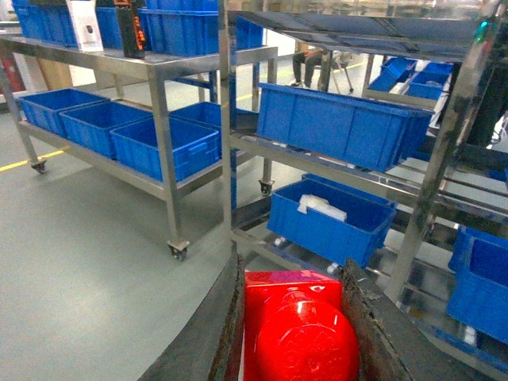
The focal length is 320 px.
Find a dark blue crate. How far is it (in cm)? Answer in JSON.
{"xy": [37, 106], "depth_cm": 183.4}
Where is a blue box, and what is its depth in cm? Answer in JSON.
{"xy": [332, 238], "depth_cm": 115.6}
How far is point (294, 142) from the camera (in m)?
1.016
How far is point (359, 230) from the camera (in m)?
1.078
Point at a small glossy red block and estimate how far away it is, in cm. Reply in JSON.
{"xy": [300, 339], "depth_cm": 7.3}
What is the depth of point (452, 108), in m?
0.672
